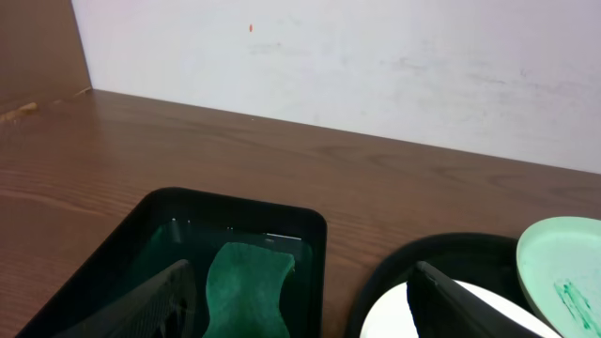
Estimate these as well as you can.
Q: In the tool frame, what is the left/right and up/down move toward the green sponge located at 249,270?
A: Left: 45 mm / down: 119 mm.
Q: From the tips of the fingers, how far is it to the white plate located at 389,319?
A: Approximately 194 mm.
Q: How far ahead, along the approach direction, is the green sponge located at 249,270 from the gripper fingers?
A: Approximately 124 mm.
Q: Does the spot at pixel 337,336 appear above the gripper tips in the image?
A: No.
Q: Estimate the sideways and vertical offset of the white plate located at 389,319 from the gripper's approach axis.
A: Right: 72 mm / down: 149 mm.
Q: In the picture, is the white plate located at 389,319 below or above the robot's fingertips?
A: Below.
